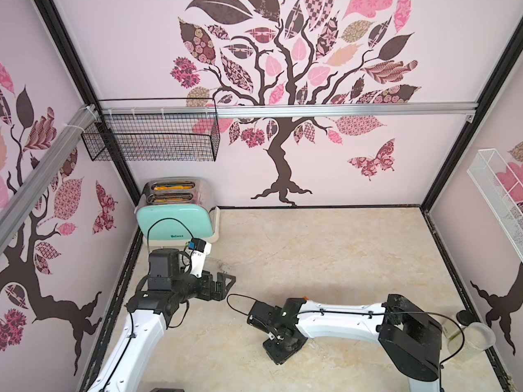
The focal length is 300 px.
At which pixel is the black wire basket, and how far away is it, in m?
(187, 127), 0.950 m
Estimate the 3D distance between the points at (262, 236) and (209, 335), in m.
0.42
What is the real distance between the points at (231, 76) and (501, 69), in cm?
76.4
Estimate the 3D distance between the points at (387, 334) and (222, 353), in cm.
54.5
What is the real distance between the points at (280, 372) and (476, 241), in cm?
81.0
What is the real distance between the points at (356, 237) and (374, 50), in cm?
60.8
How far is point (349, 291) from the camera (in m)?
0.99
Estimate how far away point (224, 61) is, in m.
0.85
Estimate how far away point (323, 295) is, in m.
1.00
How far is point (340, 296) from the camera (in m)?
0.98
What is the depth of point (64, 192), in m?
0.81
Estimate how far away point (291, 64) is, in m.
0.86
